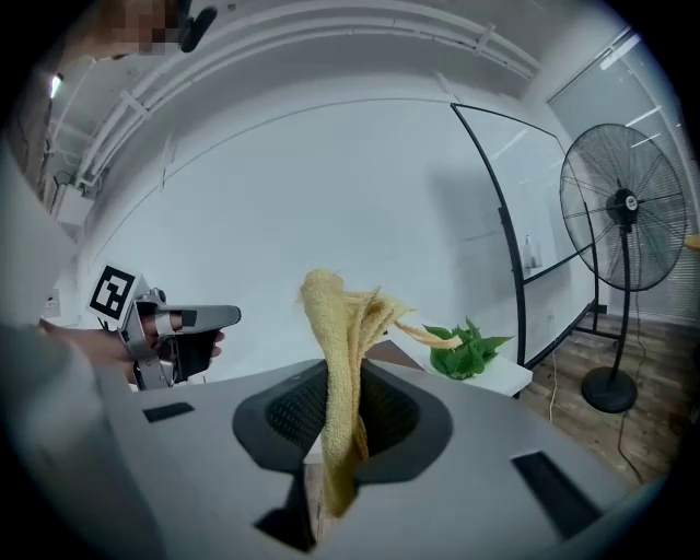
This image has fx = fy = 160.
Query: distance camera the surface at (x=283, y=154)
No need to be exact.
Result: 80 centimeters
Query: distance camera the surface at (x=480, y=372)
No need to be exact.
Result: 26 centimeters
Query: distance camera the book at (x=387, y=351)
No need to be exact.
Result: 43 centimeters
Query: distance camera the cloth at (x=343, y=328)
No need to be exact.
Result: 10 centimeters
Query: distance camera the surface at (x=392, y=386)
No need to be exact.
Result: 7 centimeters
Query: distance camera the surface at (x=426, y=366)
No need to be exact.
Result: 37 centimeters
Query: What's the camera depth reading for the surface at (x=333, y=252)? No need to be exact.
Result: 80 centimeters
